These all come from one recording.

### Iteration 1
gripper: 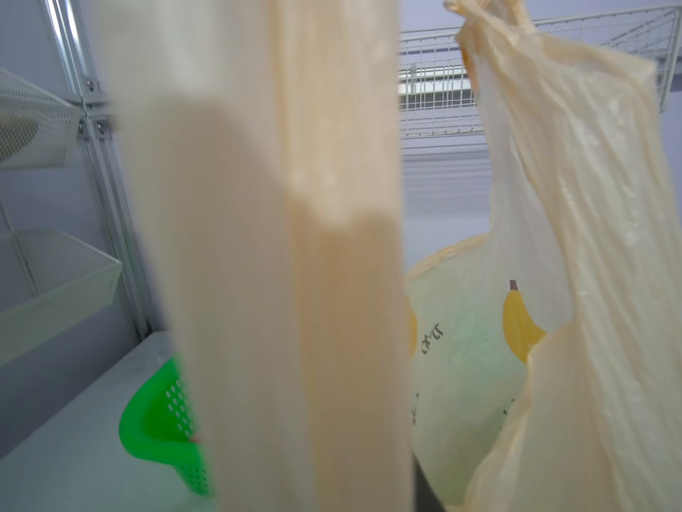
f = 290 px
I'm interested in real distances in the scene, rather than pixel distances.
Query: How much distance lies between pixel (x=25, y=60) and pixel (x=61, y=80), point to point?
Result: Approx. 1.9 inches.
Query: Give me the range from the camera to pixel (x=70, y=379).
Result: Approx. 18.1 inches.
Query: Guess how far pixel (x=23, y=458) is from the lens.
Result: Approx. 13.7 inches.
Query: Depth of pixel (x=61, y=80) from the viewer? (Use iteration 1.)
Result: Approx. 17.9 inches.

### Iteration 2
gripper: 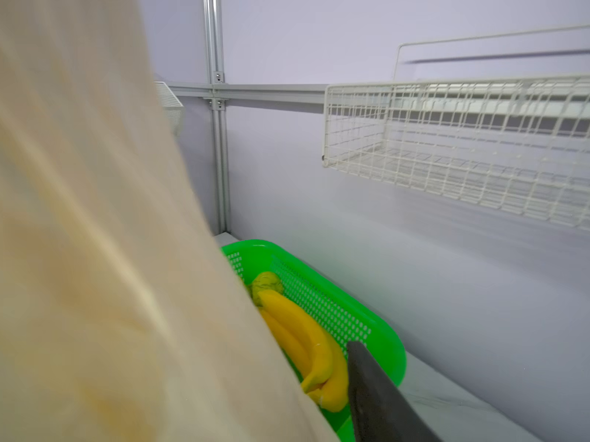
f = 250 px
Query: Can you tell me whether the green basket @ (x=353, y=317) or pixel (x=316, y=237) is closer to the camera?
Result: The green basket @ (x=353, y=317).
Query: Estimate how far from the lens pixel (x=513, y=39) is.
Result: Approx. 10.9 inches.
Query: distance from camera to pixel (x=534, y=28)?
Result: Approx. 10.4 inches.

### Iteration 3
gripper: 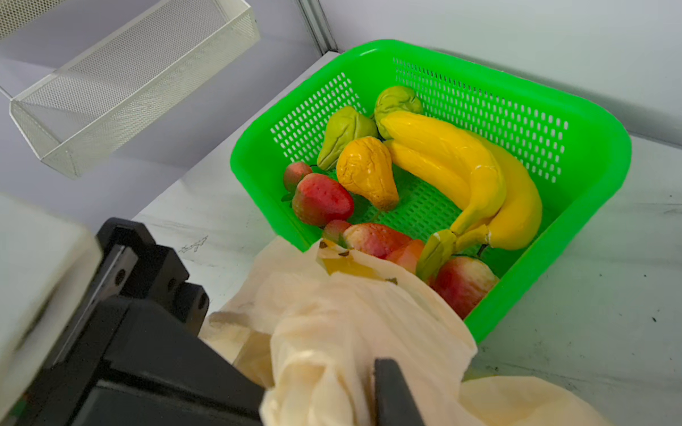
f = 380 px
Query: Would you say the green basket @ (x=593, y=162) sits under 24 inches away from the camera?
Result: Yes.
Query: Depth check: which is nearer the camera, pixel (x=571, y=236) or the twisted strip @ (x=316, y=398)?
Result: The twisted strip @ (x=316, y=398).
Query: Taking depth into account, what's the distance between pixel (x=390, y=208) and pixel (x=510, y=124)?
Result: Approx. 6.0 inches.
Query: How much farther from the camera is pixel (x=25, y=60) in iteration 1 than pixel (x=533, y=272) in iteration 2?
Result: 3.1 inches.
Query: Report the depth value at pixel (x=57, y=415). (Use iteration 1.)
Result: Approx. 16.0 inches.

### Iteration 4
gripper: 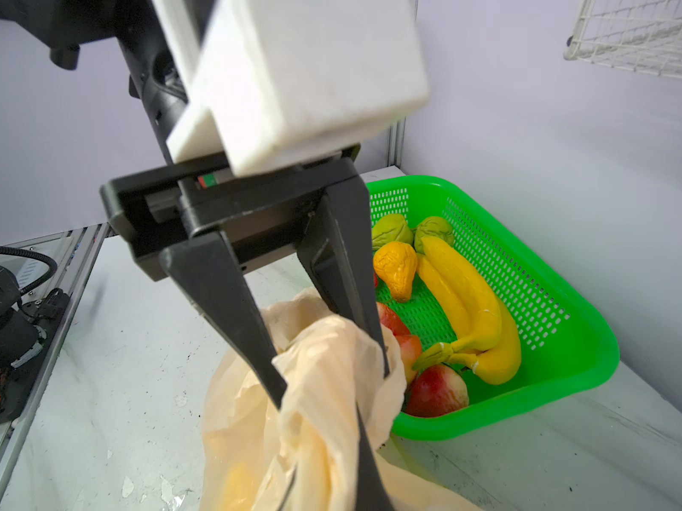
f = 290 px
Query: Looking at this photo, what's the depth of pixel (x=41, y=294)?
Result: Approx. 18.7 inches.
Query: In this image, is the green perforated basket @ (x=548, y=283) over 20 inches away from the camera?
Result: No.
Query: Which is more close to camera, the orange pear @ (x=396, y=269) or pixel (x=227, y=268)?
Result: Pixel (x=227, y=268).
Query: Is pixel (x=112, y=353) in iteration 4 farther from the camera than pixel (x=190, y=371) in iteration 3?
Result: Yes.
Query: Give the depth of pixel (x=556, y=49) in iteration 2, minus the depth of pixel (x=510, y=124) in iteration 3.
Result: -4.6 inches.
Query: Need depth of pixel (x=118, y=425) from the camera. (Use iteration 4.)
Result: Approx. 13.2 inches.
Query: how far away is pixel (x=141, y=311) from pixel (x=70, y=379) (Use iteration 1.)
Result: Approx. 5.7 inches.
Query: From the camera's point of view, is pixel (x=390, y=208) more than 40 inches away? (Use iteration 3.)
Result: No.
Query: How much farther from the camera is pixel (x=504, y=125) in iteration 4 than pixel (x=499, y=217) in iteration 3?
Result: 5.7 inches.
